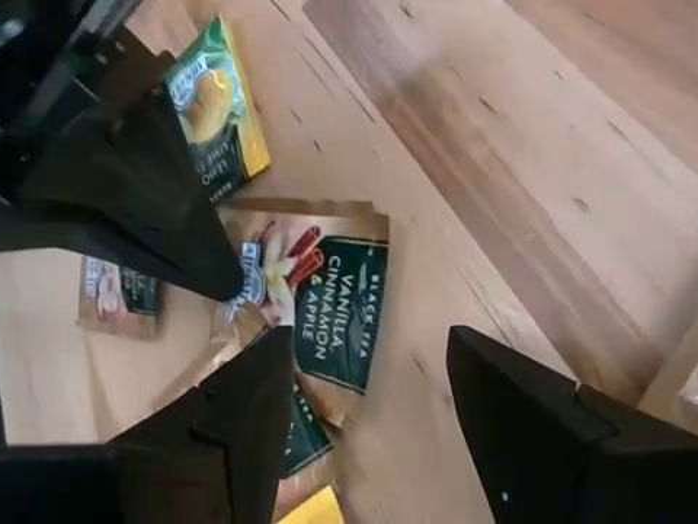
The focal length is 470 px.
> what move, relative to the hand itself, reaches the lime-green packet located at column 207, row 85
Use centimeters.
6.4 left, 5.6 up, 11.3 forward
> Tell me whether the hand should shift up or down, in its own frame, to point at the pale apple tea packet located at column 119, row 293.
down
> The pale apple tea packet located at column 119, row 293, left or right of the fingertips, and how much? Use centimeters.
11.3 left
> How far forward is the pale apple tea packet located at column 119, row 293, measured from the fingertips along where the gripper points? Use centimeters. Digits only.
10.9
